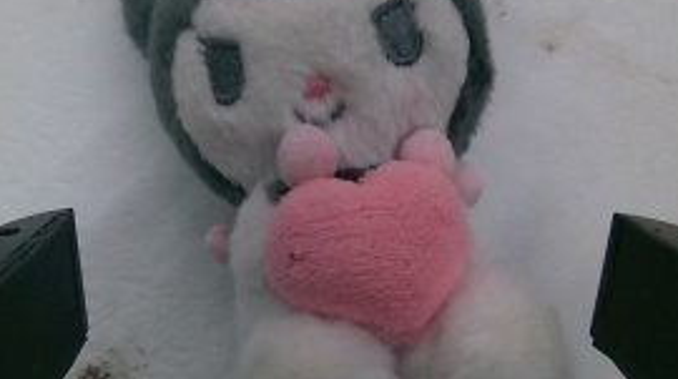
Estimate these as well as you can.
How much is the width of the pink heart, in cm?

2.7 cm

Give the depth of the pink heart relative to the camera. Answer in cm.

7.4 cm

